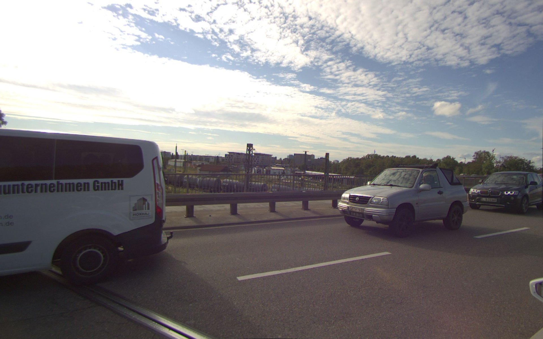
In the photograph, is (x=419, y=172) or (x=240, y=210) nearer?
(x=419, y=172)

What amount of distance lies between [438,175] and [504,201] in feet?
19.8

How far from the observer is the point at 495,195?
11.3 meters

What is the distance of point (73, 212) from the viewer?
3.50 m

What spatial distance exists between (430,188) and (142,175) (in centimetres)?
674

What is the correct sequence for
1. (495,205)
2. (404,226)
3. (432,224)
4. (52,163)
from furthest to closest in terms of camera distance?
1. (495,205)
2. (432,224)
3. (404,226)
4. (52,163)

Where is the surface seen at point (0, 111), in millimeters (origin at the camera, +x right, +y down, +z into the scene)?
(-49729, -10525, 50772)

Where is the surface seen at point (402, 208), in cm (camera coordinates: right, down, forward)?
(305, 85, 660)

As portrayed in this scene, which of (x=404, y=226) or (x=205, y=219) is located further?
(x=205, y=219)

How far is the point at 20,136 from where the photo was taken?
11.0 ft

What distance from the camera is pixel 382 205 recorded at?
6.40 m

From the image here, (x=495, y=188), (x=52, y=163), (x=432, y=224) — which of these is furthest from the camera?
(x=495, y=188)

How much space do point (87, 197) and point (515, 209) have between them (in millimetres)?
14448

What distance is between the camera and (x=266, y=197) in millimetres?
8777

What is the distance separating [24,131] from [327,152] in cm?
3598

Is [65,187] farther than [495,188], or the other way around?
[495,188]

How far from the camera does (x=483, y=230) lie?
7.20 metres

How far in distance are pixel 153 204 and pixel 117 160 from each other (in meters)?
0.75

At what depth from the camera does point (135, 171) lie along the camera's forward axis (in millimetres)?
4162

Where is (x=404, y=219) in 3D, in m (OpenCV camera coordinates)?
(3.10, 1.09, 6.62)

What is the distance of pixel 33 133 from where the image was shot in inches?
135

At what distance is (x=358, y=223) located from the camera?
7.86 metres

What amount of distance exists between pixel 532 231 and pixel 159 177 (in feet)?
29.9
